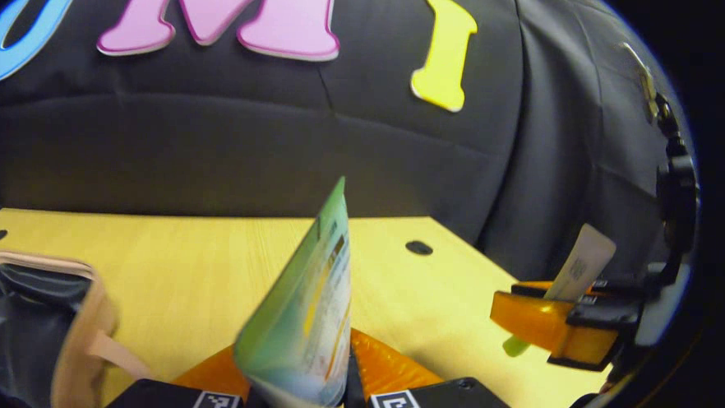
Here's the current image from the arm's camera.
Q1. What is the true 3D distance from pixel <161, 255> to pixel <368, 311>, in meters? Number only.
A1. 0.307

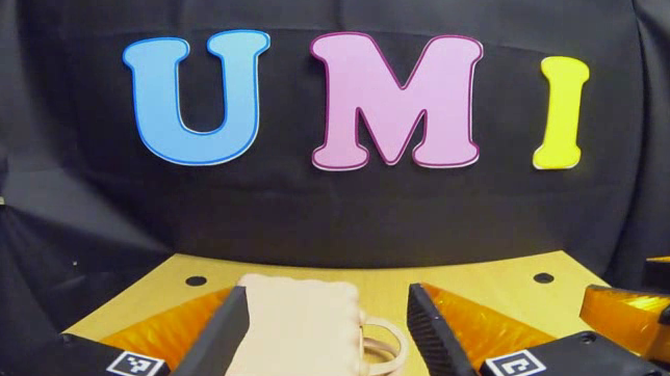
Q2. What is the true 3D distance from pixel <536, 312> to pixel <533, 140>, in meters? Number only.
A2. 0.443

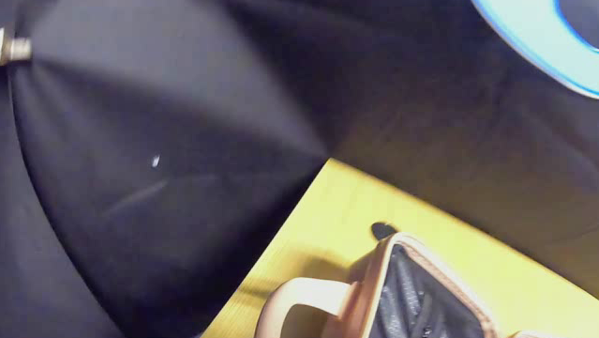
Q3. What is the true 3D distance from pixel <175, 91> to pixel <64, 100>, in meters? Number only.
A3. 0.147

